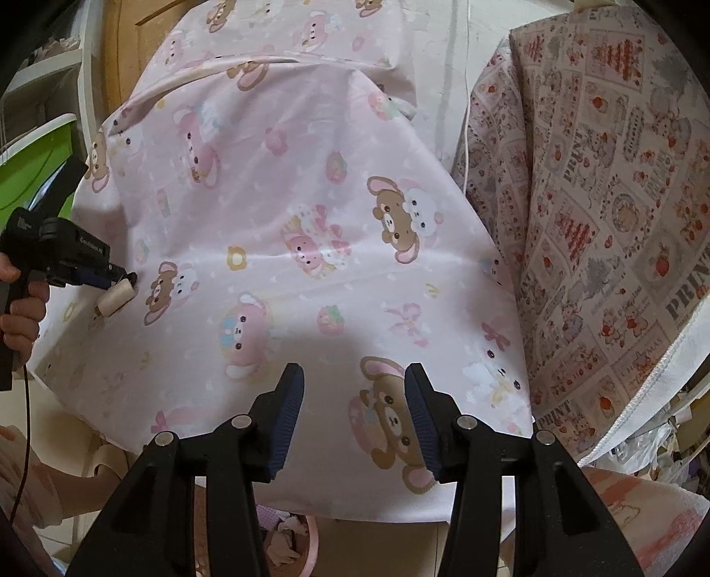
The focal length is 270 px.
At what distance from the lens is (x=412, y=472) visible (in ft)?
0.43

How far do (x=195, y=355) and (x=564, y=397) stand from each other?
309 millimetres

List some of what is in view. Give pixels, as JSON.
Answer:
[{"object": "patterned strawberry-print cover", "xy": [598, 199]}, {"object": "spool", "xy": [116, 299]}]

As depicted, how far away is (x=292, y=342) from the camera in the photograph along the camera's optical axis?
19.9cm

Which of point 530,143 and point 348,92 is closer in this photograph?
point 348,92

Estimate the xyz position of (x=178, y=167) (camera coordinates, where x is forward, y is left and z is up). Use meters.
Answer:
(0.204, 0.173, 0.129)

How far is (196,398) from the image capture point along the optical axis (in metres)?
0.16

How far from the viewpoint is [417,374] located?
0.10 metres

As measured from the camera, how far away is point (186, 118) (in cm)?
17.4

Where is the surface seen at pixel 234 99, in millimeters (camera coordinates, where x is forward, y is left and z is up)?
(164, 100, 166)

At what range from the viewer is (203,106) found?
16.7 centimetres

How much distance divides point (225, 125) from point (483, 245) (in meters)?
0.28

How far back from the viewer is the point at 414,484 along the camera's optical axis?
0.13 meters

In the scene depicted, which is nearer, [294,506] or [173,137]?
[294,506]

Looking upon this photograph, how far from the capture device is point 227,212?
23.9cm

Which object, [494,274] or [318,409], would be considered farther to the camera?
[494,274]

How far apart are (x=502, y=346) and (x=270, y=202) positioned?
0.24 m

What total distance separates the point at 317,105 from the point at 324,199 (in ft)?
0.30
